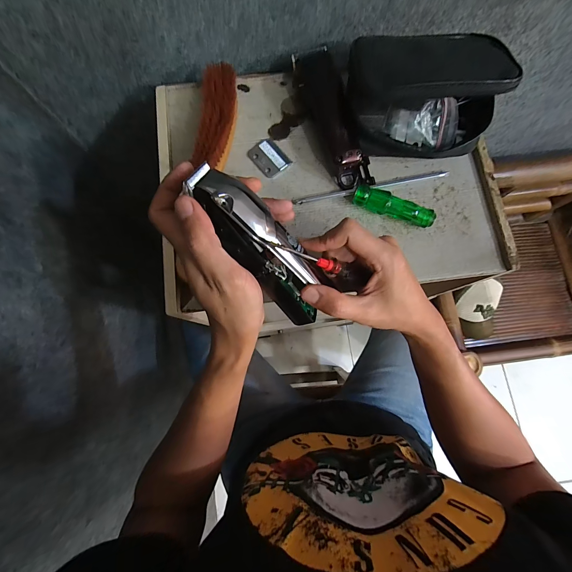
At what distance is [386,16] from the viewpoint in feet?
1.181

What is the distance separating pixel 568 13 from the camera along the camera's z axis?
37.4 cm

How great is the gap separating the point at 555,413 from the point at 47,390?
72.71 inches

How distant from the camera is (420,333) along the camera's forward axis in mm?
286

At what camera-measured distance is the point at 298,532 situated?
0.224m

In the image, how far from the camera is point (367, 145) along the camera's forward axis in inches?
13.23

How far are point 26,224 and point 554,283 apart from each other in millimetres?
1331

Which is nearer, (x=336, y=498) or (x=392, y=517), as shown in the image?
(x=392, y=517)

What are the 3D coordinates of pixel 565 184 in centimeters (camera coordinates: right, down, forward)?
(68.6, -25.0, 71.2)

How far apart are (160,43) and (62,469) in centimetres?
58.2

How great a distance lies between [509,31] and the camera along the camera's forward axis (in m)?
0.390

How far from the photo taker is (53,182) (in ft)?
1.624

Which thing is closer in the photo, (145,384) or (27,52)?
(27,52)

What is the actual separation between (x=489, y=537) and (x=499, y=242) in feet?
0.920

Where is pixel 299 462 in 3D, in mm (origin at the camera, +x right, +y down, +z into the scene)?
(16, 203, 336)

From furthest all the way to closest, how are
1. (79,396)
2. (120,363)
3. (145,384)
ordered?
(145,384)
(120,363)
(79,396)

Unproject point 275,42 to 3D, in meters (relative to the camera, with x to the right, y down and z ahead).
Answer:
(-0.014, -0.313, 0.373)

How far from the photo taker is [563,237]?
900 mm

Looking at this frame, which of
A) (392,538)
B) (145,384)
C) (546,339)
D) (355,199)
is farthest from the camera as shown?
(546,339)

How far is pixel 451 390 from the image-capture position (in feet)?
1.044

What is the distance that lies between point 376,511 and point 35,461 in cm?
41.7

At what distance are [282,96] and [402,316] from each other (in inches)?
12.39

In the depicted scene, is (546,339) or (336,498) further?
(546,339)
